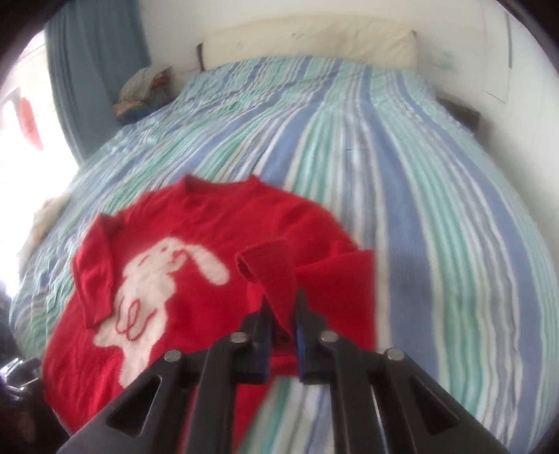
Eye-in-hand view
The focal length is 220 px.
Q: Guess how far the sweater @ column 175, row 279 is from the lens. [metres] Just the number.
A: 0.231
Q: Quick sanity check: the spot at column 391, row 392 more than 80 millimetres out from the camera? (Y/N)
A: N
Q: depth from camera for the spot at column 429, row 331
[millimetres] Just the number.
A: 159
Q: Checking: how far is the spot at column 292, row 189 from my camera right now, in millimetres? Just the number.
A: 305
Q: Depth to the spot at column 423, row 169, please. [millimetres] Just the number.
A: 296
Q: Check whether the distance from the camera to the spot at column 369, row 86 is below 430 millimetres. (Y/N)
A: N
